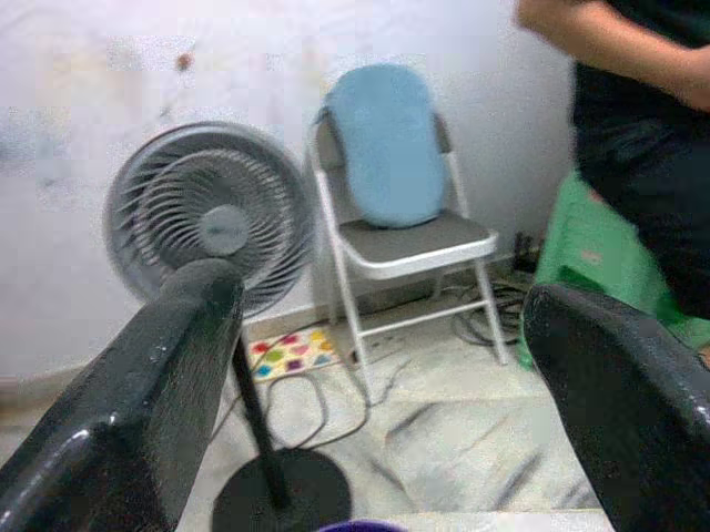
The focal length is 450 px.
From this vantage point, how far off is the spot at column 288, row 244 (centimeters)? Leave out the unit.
63.5

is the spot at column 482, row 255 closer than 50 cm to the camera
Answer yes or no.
no

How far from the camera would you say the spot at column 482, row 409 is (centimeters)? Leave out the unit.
111.1

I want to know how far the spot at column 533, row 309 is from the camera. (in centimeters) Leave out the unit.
10.1

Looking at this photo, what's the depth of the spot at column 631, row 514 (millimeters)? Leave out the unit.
70

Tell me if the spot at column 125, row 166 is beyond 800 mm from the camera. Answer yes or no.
no

